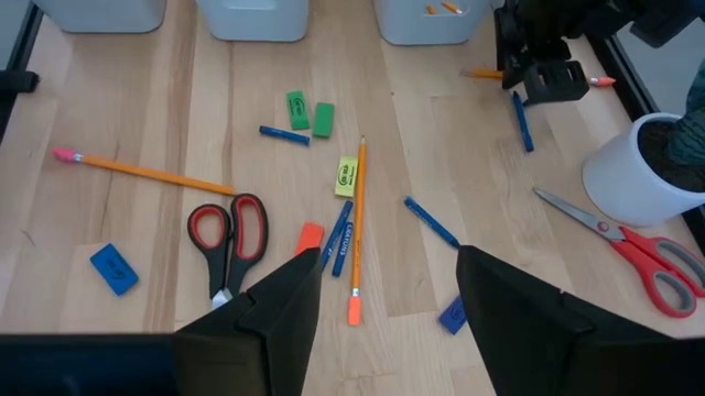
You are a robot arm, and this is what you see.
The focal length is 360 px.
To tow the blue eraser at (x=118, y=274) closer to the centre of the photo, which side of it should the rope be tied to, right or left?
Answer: Right
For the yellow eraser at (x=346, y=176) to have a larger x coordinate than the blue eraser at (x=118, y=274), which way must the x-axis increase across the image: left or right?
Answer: Right
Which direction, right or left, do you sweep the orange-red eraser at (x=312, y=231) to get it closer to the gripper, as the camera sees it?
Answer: Right
